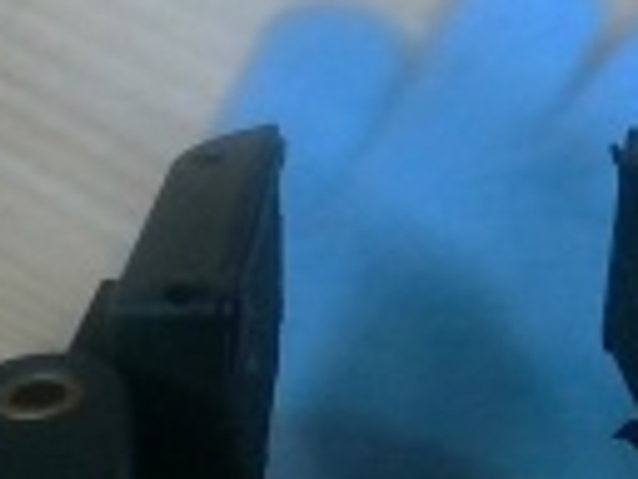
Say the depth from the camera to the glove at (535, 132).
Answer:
Roughly 12.8 centimetres.
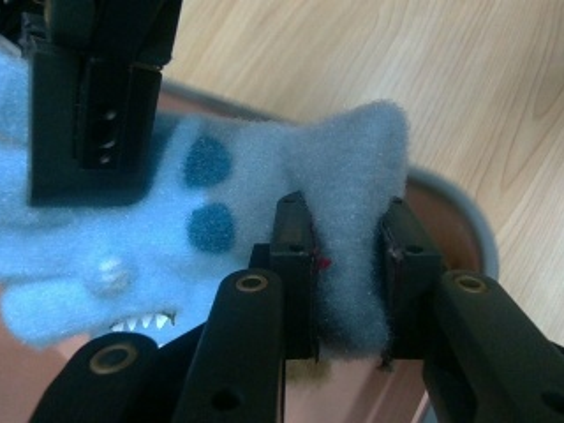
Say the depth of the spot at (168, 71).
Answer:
Roughly 35.0 centimetres.
